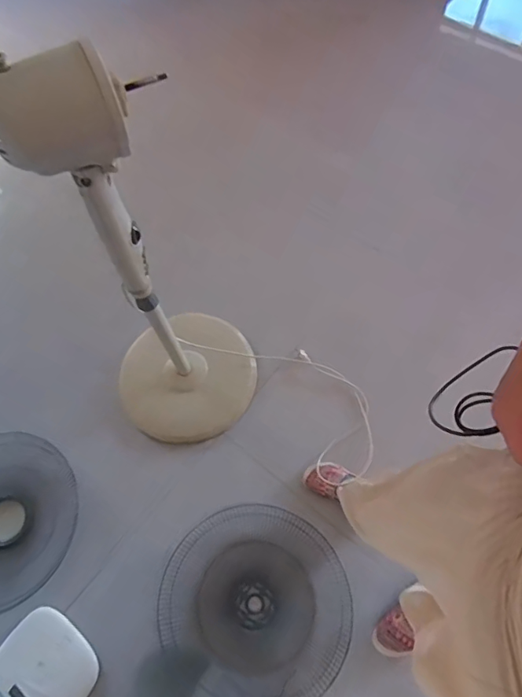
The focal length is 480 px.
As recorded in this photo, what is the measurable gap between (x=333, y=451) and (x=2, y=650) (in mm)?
944

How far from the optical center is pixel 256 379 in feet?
4.451

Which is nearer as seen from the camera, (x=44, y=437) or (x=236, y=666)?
(x=236, y=666)

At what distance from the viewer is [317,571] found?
114.4 cm

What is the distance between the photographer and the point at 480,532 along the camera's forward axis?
0.393 metres

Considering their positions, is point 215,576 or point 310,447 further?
point 310,447

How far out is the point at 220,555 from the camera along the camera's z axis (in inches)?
45.51

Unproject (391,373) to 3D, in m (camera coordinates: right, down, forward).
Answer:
(0.377, 0.072, 1.377)

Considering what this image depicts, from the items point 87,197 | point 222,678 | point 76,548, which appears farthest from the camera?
point 76,548

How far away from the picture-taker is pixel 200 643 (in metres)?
1.070

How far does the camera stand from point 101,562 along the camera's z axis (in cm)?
119.3

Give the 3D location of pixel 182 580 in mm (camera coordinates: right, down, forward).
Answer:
(-187, 554, 1119)

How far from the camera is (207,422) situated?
4.268ft

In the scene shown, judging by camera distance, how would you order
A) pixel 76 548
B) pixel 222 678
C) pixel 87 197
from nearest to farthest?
pixel 87 197 → pixel 222 678 → pixel 76 548

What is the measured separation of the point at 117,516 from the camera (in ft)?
4.090

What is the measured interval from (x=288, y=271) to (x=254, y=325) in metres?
0.218

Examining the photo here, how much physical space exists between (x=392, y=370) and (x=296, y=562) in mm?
591

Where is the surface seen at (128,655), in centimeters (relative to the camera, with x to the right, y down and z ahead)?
(-30.4, 70.5, 107.1)

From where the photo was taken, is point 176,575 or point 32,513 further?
point 32,513

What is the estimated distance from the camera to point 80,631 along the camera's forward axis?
111.2 cm

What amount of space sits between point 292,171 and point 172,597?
2243mm

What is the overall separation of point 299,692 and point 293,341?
0.854 m

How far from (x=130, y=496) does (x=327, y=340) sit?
70.4cm
